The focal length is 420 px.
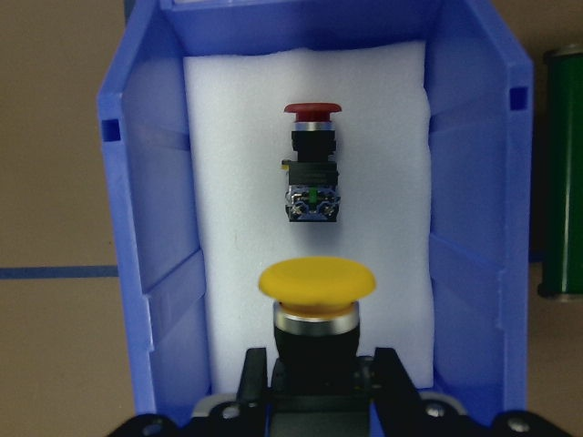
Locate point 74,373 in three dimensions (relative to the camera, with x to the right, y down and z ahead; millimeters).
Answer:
(-178, 125, 337)

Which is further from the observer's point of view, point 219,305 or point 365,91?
point 219,305

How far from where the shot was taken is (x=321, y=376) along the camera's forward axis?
0.467 feet

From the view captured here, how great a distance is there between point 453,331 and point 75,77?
322mm

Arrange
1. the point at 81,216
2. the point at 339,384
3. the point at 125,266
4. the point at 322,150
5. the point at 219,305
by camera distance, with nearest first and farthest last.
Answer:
the point at 339,384
the point at 125,266
the point at 322,150
the point at 219,305
the point at 81,216

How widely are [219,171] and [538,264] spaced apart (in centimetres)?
22.8

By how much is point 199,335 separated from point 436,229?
175 millimetres

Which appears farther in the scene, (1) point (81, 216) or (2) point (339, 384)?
(1) point (81, 216)

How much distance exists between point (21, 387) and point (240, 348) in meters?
0.19

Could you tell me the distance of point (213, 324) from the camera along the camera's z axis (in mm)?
302

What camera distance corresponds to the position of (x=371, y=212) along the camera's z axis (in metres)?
0.29

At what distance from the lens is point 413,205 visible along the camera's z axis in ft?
0.94

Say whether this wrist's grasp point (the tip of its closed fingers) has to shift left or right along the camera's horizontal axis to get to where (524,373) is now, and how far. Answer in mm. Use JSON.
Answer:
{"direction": "right", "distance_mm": 102}

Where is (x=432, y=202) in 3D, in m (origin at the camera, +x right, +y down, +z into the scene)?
(0.092, -0.010, 0.282)

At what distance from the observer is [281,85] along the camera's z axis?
27.8 cm

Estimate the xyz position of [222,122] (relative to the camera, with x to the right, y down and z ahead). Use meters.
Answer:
(-0.049, -0.064, 0.282)

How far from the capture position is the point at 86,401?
339 millimetres

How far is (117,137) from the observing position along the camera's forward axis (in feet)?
0.66

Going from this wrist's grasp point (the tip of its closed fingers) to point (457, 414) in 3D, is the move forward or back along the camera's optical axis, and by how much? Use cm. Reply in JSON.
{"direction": "back", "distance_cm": 5.0}

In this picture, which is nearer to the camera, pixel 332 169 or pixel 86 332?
pixel 332 169

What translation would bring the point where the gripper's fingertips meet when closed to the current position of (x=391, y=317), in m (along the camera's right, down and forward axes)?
(0.056, 0.012, 0.137)

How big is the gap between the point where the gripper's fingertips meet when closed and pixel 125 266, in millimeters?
115

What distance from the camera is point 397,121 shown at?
28.0 centimetres

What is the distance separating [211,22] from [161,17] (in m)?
0.03

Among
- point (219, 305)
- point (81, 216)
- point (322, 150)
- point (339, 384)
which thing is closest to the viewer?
point (339, 384)

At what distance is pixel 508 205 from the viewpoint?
19.9cm

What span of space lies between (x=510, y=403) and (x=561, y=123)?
0.17m
